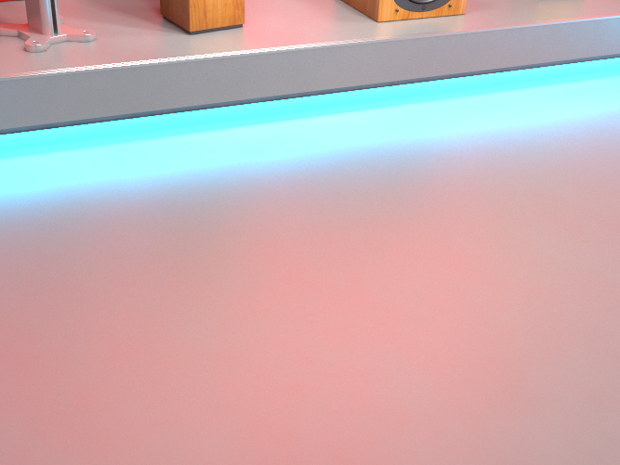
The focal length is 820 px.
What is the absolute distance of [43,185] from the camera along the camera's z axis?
7.37ft

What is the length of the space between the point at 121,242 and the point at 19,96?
23.8 inches

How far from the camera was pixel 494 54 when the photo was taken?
2883mm

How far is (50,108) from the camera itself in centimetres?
234

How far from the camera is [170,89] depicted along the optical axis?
2.46 meters

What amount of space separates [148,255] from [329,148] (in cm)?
78

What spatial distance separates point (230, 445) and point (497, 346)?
1.99ft

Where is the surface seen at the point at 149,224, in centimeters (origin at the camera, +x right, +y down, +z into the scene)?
(-41, -2, 209)

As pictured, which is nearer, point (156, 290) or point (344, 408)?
point (344, 408)

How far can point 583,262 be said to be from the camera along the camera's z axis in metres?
2.02

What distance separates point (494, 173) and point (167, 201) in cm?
95

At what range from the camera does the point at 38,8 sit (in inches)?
97.6

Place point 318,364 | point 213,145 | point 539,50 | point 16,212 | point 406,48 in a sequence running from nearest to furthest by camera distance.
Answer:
point 318,364, point 16,212, point 213,145, point 406,48, point 539,50

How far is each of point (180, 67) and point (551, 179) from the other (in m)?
1.14

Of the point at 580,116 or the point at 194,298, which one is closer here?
the point at 194,298

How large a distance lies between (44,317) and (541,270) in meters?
1.14

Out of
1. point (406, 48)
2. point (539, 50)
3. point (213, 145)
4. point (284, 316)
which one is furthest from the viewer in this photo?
point (539, 50)

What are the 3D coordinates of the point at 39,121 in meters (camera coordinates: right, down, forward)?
(-0.78, -0.32, 2.34)

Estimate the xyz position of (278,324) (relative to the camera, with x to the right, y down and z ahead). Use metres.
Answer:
(-0.07, 0.19, 1.76)

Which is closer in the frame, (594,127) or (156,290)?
(156,290)

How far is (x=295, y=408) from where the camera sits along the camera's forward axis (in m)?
1.54

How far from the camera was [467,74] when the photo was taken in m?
3.13

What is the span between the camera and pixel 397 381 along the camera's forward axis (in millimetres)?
1622
